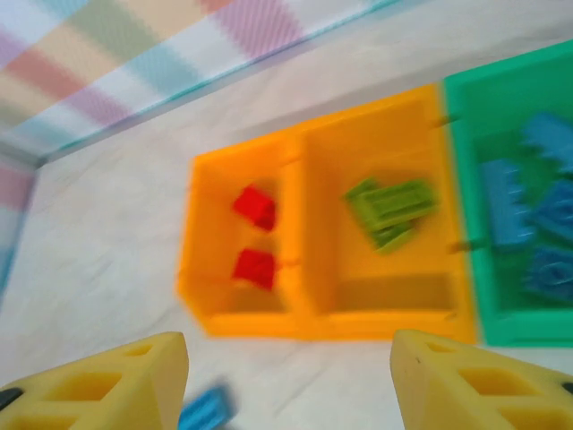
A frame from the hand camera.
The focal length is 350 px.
- If the light blue lego at (508, 214) slid straight toward the gripper, which way would it move across this image, left or right?
- left
- To slide the light blue lego at (508, 214) to the nearest side edge of the photo, which way should it move, left or right?
- right
- In a list sorted by decreasing x-coordinate, would an object exactly at the image centre come before or after the blue brick at (550, 275)?
- after
